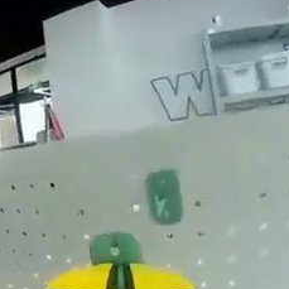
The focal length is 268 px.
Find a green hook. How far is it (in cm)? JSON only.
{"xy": [116, 250], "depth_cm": 12.3}
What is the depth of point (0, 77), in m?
4.064
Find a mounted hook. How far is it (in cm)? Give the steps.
Location: (165, 196)
Edge pixels: (147, 200), (181, 194)
Size in pixels = √((181 − 147)² + (200 − 194)²) = 35 px
Real size ≈ 2.7 cm
Depth = focal length × real size ÷ size in pixels = 268 × 2.7 ÷ 35 = 20.7 cm
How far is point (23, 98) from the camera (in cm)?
390.2
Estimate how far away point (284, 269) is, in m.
0.172
